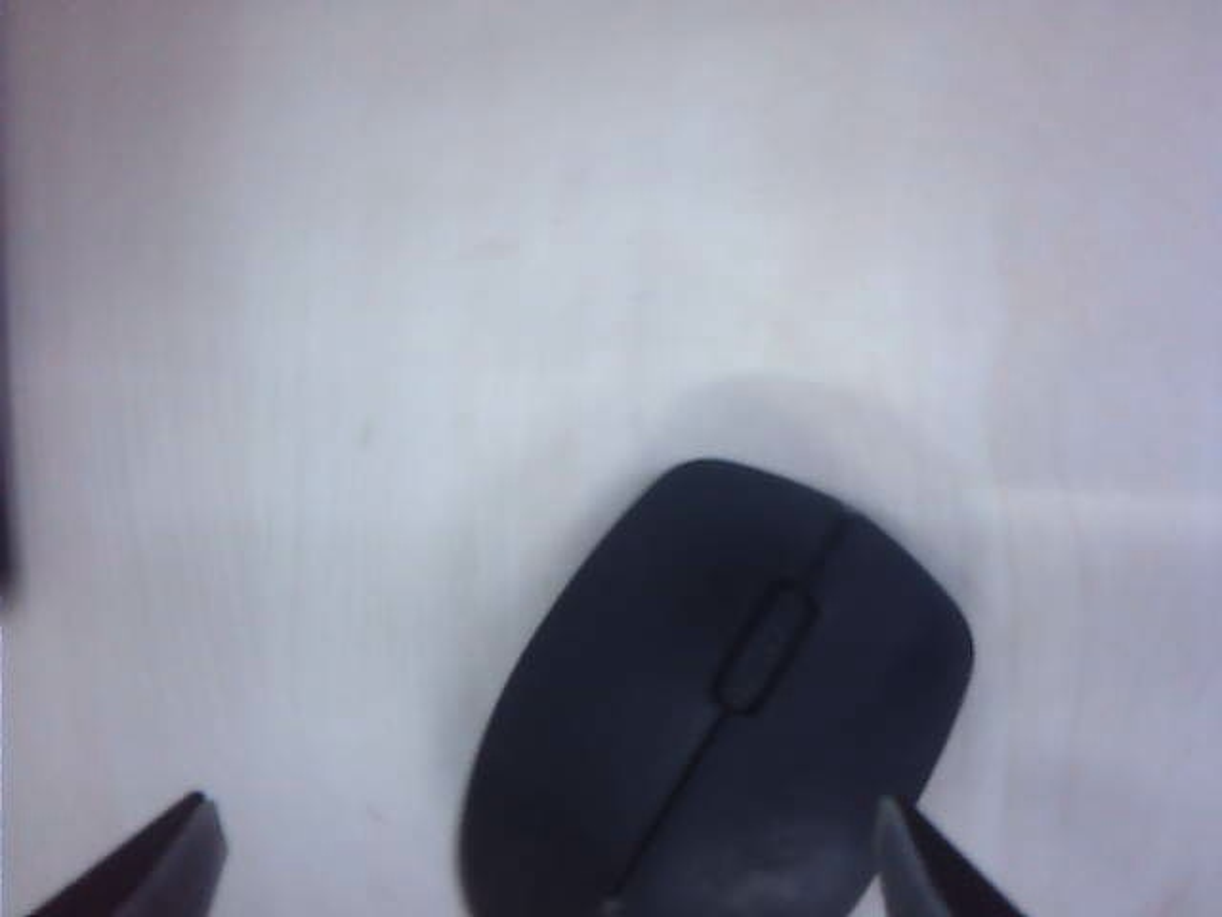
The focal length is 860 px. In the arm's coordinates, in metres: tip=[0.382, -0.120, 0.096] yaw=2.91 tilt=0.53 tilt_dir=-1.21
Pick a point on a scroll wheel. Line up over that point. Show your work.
Scroll wheel: at (757, 650)
Spot straight below the gripper: (630, 712)
Error right in the image ~ 0.017 m
Error up in the image ~ 0.010 m
Image right, in the arm's axes = (cos(yaw), sin(yaw)) = (cos(2.91), sin(2.91)) = (-0.973, 0.230)
Image up, in the arm's axes = (-sin(yaw), cos(yaw)) = (-0.230, -0.973)
Move = error right * image right + error up * image up = 0.017 * (-0.973, 0.230) + 0.010 * (-0.230, -0.973) = (-0.019, -0.006) m
New position = tip + move = (0.382, -0.120) + (-0.019, -0.006) = (0.363, -0.126) m
Distance to move = sqrt((-0.019)**2 + (-0.006)**2) = 0.01992 m
Already lined up (within 0.02 m)? 0.01992 < 0.02, so yes
